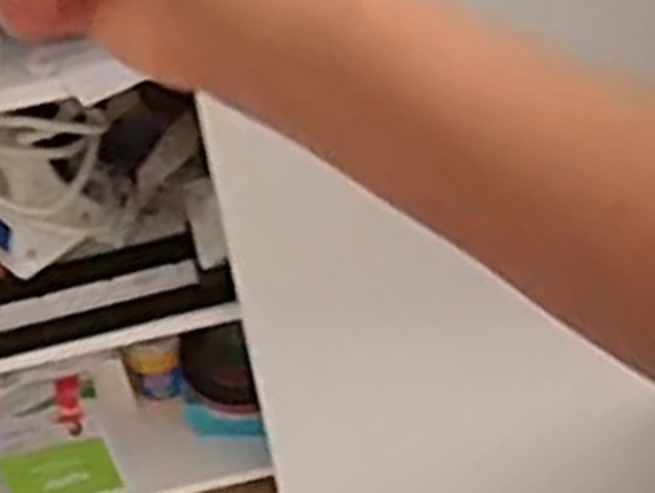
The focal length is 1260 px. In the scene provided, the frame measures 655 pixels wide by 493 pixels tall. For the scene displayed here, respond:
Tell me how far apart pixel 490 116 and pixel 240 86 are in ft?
0.22

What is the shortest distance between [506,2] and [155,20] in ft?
2.29

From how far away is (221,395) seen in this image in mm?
1200

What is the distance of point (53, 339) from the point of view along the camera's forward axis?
1.02m

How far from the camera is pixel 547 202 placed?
33.8 centimetres

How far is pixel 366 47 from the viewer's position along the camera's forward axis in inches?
13.09

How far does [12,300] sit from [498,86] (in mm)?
751

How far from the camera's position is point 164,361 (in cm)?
122.4

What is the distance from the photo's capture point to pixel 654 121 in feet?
1.11

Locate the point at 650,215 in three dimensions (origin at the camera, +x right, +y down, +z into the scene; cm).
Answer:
(8.3, -0.8, 33.0)

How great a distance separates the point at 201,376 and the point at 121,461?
115 mm

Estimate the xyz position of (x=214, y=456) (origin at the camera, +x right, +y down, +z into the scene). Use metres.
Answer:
(-0.111, 0.208, 1.228)

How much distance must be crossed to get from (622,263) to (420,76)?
72 mm

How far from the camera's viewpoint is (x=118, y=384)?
3.949ft

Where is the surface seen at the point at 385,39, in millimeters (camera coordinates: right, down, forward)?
(15, -53, 332)

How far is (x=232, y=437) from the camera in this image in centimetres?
120.8

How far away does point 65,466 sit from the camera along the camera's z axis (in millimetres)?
1158
